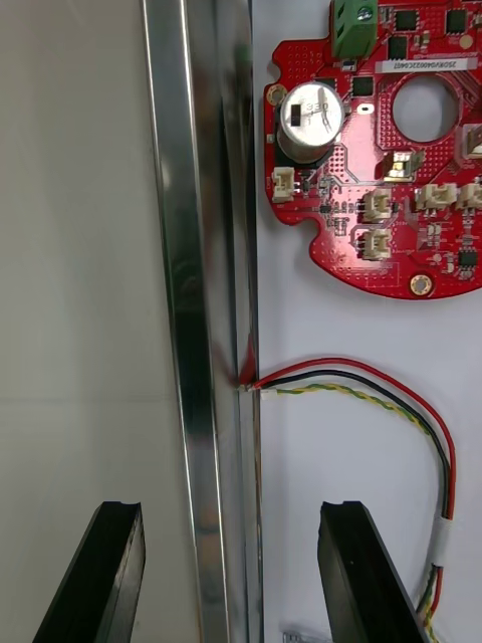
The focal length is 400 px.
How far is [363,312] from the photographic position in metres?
0.134

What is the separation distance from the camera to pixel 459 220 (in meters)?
0.113

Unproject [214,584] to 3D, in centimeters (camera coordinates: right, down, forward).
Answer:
(-0.6, 8.8, 13.2)

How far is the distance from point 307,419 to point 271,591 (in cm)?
8.6

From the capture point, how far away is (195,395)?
11.3cm

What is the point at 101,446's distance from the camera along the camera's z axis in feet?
0.521

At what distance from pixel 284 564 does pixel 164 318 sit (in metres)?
0.117

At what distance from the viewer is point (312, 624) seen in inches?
6.95

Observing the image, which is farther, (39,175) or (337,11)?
(39,175)

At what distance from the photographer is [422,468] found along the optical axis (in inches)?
5.94

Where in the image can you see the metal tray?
[191,251]

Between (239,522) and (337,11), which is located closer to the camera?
(337,11)

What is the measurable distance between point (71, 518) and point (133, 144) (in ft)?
0.504

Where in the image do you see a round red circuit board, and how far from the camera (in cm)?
[372, 171], 11.3 cm

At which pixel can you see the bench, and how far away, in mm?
(70,251), 137 mm

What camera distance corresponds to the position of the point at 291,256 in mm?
130

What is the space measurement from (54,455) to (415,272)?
5.95 inches

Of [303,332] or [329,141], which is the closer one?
[329,141]

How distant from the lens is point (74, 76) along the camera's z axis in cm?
12.2

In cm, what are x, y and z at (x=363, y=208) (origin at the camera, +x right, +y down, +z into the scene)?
(3.8, -3.2, 11.4)
